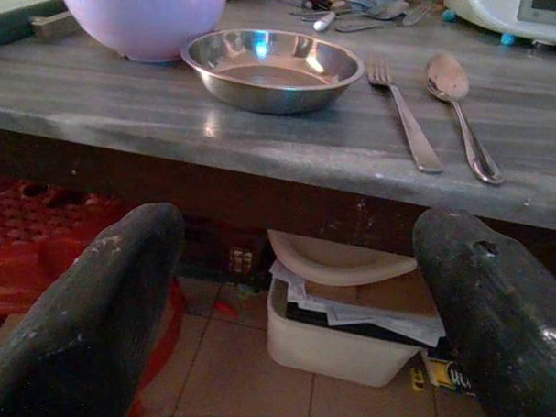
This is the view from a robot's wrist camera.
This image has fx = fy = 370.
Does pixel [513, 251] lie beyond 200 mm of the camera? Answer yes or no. no
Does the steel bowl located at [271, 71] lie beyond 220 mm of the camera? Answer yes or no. yes
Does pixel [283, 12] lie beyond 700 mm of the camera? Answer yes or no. no
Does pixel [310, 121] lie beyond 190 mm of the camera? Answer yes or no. yes
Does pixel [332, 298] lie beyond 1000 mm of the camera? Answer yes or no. no
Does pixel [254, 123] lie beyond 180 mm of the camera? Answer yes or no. yes
